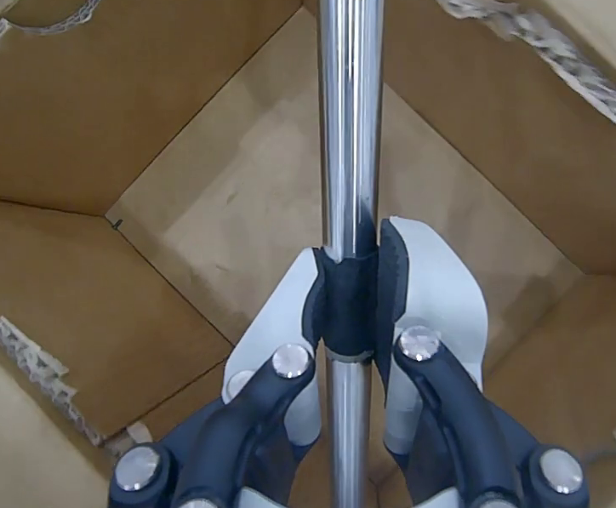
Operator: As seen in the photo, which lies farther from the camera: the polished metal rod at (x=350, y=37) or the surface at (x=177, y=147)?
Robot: the surface at (x=177, y=147)
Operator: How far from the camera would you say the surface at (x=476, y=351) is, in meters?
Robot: about 0.085 meters
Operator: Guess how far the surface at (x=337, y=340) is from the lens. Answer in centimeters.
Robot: about 13.1 centimeters
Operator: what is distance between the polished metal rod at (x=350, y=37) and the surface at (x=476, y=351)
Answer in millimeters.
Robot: about 78 millimeters
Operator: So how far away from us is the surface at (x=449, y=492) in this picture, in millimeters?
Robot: about 64 millimeters
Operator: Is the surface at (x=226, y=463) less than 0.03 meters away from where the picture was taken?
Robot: no
